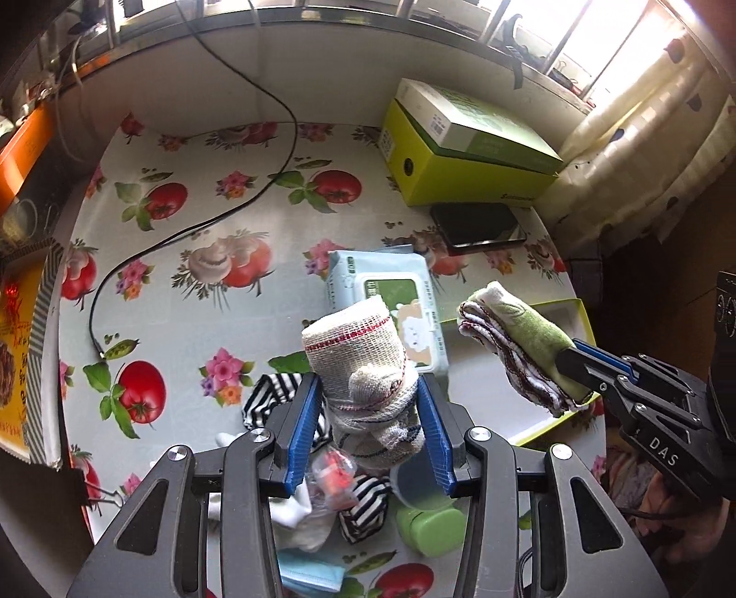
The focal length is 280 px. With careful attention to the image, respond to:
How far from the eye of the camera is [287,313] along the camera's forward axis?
11.27 inches

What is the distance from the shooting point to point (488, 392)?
30.0 cm

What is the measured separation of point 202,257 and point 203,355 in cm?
11.5

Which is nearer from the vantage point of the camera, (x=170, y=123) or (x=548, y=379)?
(x=548, y=379)

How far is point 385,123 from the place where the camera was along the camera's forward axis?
0.37m

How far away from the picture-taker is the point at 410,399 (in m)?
0.11

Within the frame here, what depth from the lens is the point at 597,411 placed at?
32.6 cm

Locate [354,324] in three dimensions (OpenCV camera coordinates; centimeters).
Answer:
(-0.5, 0.6, 11.2)

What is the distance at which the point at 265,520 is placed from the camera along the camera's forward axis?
2.00 inches

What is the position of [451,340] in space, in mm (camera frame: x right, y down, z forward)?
(98, 36, 315)

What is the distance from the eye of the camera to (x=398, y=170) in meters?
0.38

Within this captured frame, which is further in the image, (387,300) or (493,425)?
(493,425)

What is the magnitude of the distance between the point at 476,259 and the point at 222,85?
0.46m

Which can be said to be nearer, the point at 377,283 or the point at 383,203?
the point at 377,283

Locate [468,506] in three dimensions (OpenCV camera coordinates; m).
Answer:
(0.115, 0.223, 0.247)

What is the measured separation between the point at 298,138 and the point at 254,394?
1.263 feet

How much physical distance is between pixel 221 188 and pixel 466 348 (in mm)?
379

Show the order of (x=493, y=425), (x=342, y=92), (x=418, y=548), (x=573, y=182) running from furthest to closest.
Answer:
1. (x=573, y=182)
2. (x=342, y=92)
3. (x=493, y=425)
4. (x=418, y=548)

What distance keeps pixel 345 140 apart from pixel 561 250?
1.614 ft

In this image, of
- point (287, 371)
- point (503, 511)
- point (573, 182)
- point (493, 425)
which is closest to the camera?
point (503, 511)

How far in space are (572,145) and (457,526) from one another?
24.83 inches

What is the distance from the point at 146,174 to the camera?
29.5 centimetres

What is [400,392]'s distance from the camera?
11.2cm
